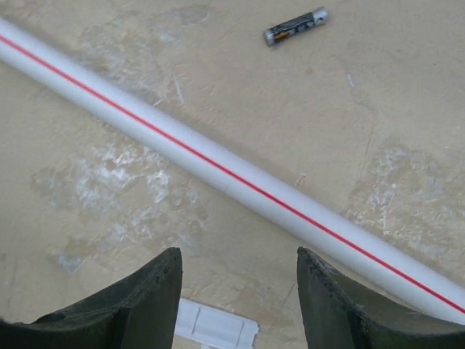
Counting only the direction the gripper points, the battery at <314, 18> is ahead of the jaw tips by 0.154m.
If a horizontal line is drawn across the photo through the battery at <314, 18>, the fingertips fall below it.
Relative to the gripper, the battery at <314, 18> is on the right.
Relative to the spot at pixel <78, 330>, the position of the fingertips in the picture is higher.
